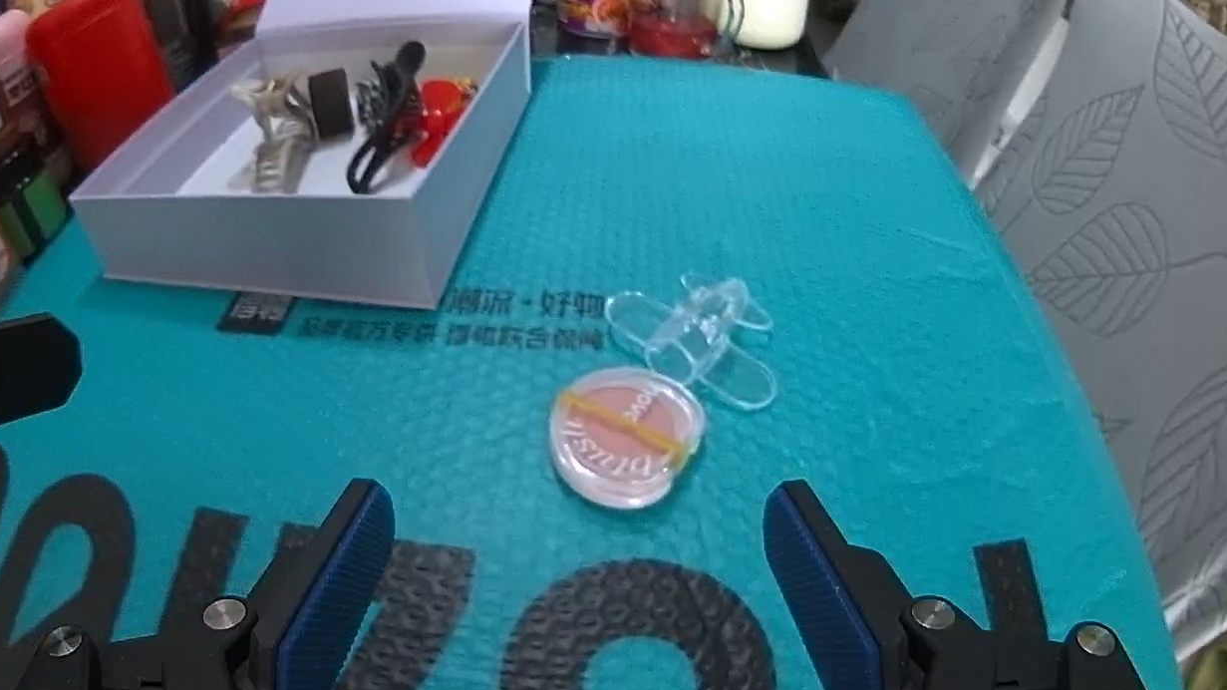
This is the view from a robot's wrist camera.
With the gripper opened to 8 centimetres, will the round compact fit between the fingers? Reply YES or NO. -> YES
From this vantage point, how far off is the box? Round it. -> Maybe 25 centimetres.
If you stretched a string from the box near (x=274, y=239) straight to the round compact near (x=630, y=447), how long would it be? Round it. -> 18 centimetres
